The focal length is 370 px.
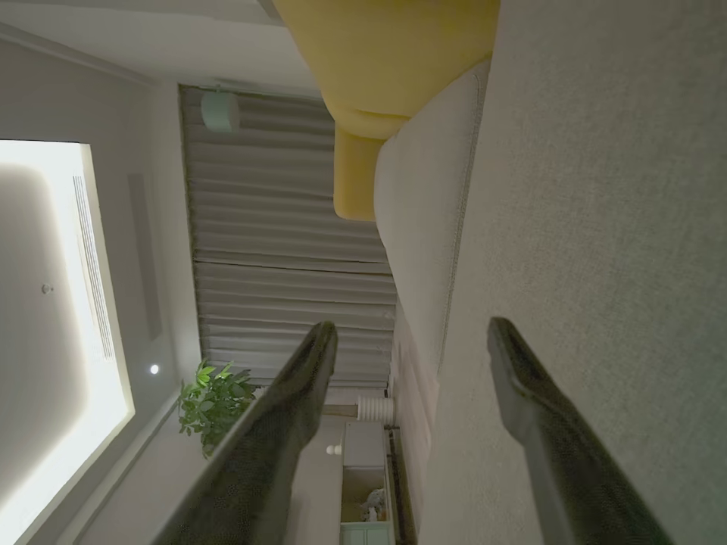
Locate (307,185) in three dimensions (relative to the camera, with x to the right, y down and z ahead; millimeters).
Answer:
(-519, -809, 3697)

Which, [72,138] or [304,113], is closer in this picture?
[72,138]

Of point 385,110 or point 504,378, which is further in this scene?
point 385,110

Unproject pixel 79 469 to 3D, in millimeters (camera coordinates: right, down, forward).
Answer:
(-1974, 1372, 2664)

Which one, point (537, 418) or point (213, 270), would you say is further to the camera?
point (213, 270)

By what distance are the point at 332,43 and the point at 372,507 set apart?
281.1 cm

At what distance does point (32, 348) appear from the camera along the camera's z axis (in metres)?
2.500

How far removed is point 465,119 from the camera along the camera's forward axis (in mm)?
567

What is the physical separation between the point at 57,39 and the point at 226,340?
2747mm

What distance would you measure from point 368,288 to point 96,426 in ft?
8.299

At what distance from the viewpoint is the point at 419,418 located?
2.398m

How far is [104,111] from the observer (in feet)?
9.807

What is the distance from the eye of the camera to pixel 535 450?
67mm

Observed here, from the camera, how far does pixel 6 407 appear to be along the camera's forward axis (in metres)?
2.280

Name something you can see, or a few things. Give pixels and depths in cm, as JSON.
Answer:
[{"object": "grey seat cushion", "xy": [679, 226], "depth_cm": 12.6}]

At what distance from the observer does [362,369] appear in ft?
13.710

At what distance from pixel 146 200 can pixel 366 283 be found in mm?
2113

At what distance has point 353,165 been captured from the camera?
2795 millimetres
